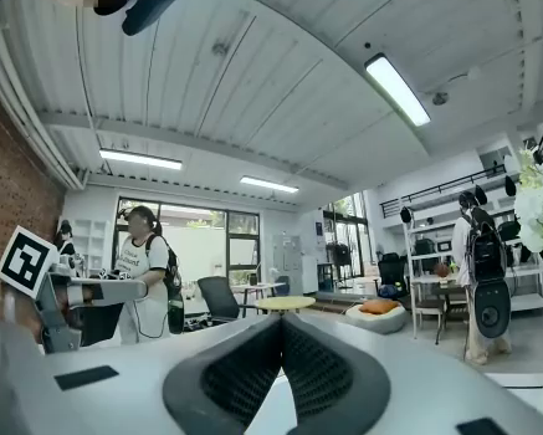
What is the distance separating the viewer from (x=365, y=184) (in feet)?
12.360

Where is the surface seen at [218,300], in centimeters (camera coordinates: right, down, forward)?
(-51.5, 78.6, 166.5)

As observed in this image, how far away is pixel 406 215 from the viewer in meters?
2.445

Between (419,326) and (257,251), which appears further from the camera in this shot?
(257,251)

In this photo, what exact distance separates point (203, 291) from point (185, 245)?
2.869 metres

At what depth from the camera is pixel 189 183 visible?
12.986 feet

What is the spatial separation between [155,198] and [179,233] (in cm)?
95.6

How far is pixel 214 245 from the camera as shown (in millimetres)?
4416

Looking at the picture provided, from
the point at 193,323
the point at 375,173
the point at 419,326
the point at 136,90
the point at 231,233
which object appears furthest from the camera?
the point at 231,233

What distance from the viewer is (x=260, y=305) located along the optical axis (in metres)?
1.653

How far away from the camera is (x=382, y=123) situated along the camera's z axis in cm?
220.6

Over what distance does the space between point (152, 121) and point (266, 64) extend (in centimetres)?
164.7

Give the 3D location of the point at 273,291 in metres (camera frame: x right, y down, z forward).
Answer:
(0.039, 1.383, 3.342)

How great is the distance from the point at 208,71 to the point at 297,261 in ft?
13.998

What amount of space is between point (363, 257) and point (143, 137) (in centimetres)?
570.5

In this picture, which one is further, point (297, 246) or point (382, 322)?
point (297, 246)

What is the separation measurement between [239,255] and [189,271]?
50.10 inches

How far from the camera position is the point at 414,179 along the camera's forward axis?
4738 mm

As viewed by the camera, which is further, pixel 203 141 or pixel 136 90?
pixel 203 141

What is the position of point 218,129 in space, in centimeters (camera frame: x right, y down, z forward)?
(-74.5, -121.1, 241.4)

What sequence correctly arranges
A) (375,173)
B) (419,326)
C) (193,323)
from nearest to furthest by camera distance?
(419,326), (193,323), (375,173)

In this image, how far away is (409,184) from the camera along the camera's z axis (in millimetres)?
4855

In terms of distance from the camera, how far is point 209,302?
155.1cm
